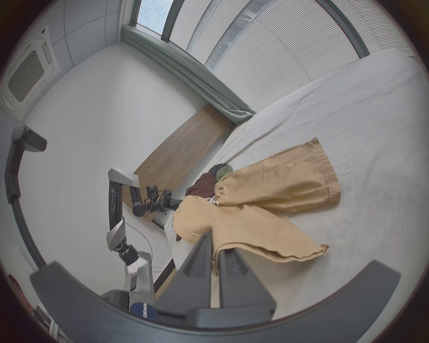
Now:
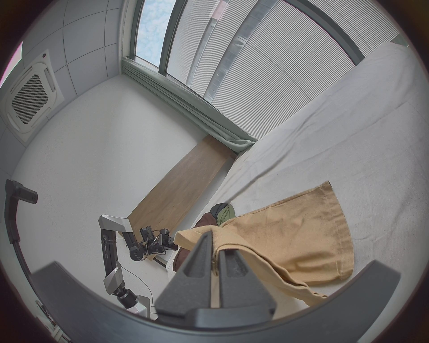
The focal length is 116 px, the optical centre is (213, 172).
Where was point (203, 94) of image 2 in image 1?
[204, 64]
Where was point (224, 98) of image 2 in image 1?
[227, 69]
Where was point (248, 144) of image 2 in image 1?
[247, 116]
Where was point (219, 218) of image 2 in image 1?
[218, 175]
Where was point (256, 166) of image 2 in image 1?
[254, 133]
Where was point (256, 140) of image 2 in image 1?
[255, 112]
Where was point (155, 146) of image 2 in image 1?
[154, 112]
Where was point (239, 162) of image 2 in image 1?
[237, 131]
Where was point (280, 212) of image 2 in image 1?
[276, 160]
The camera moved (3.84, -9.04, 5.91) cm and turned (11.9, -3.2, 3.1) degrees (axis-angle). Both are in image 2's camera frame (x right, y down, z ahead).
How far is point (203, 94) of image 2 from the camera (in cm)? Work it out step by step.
Same point in image 1: (204, 64)
Lens distortion: too large to triangulate
Depth: about 123.0 cm
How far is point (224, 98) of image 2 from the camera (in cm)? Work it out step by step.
Same point in image 1: (227, 69)
Lens distortion: too large to triangulate
Depth: about 110.9 cm
